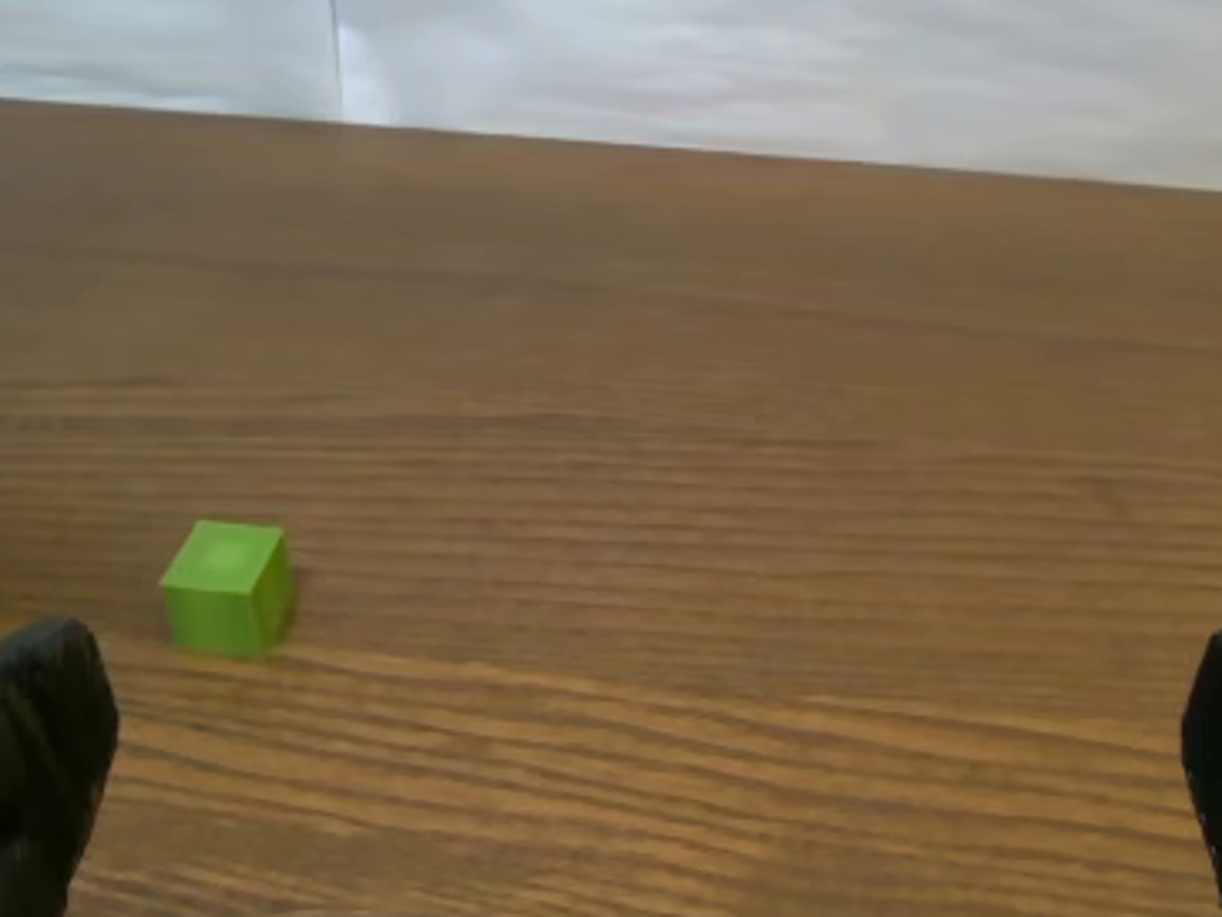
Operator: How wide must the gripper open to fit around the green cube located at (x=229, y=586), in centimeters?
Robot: 3.5 centimeters
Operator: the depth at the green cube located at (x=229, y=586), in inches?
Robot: 11.8 inches
